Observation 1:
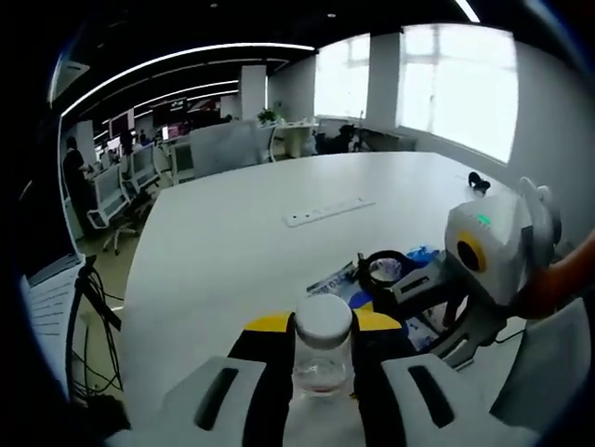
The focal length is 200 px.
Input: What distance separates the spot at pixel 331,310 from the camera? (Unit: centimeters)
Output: 10.4
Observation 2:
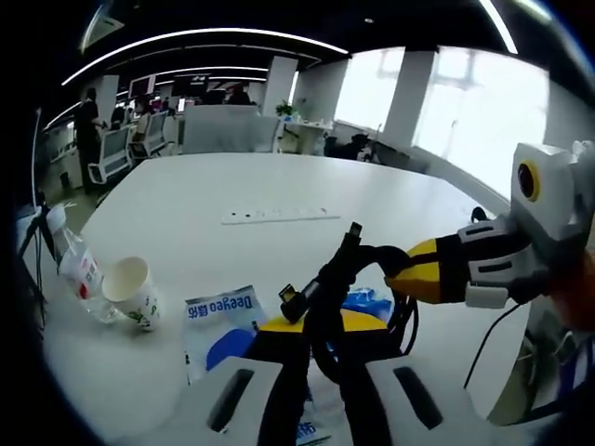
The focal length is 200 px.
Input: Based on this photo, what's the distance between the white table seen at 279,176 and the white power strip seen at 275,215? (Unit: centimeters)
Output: 25.8
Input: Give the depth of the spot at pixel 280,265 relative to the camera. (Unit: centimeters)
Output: 32.7
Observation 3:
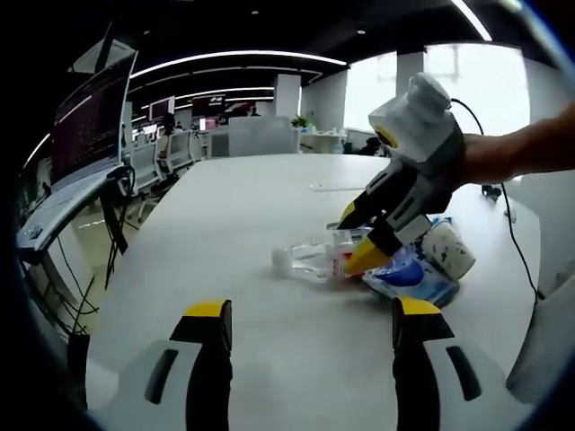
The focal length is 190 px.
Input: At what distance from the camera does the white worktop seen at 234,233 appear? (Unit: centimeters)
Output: 31.3
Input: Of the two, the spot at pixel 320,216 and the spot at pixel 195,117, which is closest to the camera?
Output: spot at pixel 320,216
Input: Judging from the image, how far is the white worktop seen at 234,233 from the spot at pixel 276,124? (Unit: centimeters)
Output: 110.6
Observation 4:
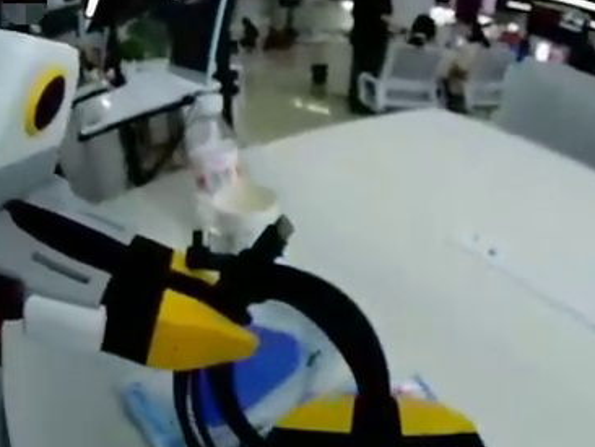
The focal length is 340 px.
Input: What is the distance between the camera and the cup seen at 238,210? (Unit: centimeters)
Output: 37.6
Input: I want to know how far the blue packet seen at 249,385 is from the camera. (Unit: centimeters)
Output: 25.5
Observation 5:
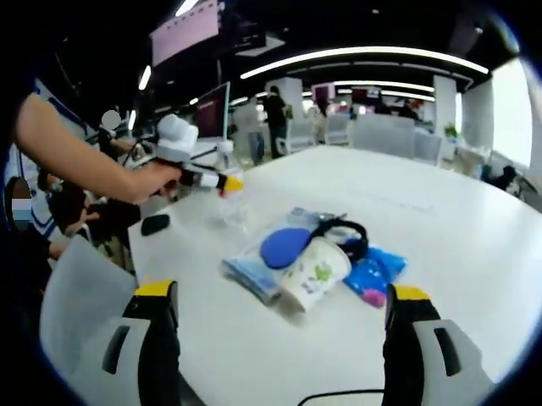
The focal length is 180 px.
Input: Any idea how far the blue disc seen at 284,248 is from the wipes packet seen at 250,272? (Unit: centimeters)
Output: 7.6
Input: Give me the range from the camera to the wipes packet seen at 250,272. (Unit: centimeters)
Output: 26.1
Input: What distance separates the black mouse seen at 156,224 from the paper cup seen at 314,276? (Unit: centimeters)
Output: 43.0
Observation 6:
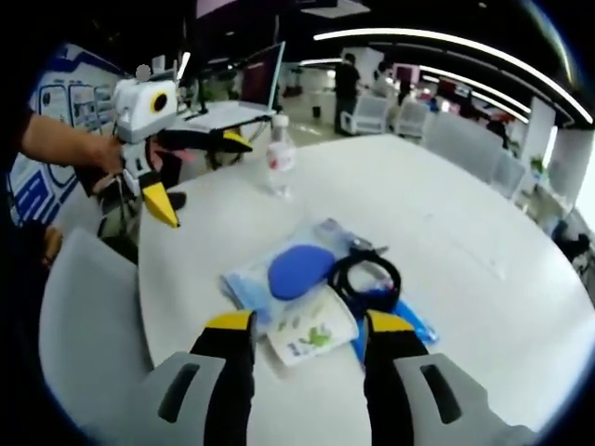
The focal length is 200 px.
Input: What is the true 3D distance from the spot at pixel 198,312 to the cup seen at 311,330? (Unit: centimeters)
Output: 17.0
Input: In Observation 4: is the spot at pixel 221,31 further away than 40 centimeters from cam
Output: yes
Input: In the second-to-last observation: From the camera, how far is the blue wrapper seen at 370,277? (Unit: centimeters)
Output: 22.6
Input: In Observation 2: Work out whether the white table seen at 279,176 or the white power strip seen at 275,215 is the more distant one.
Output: white table
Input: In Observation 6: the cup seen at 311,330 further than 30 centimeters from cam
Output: no
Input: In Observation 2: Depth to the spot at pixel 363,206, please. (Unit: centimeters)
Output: 59.9
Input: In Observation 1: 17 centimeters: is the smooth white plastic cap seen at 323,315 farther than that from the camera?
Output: no
